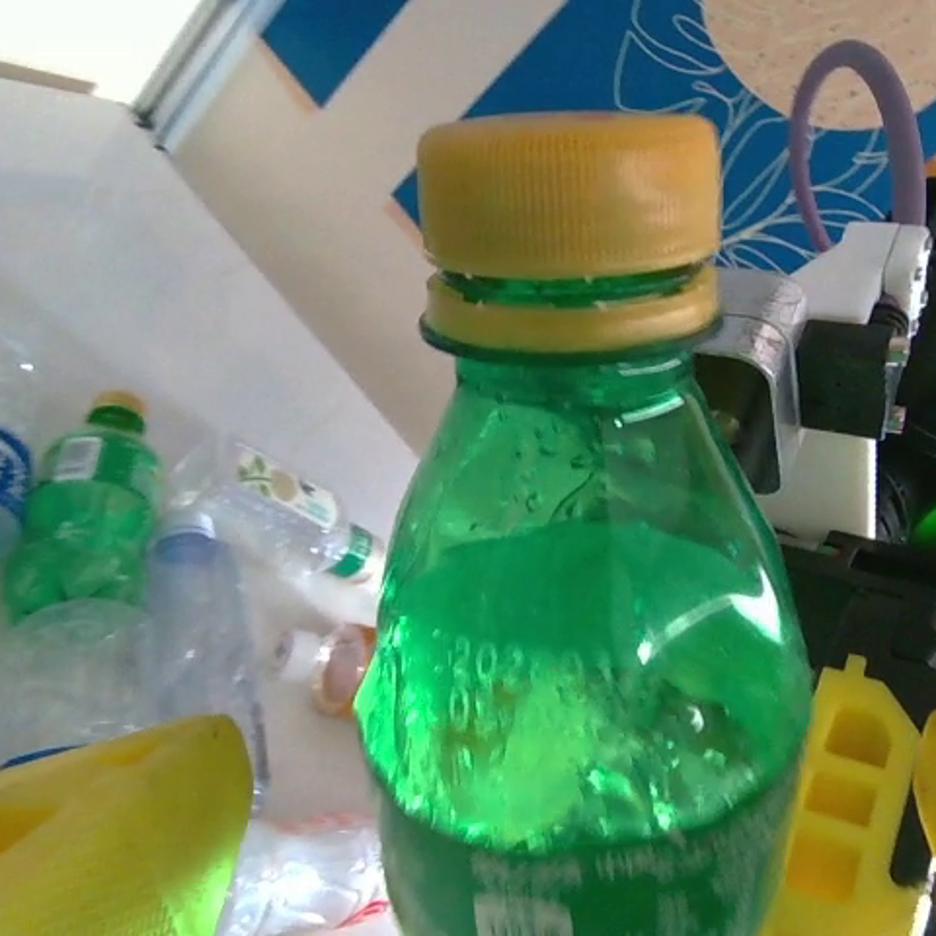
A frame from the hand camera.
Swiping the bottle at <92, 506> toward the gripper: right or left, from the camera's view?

right

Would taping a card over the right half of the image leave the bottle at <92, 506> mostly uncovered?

yes

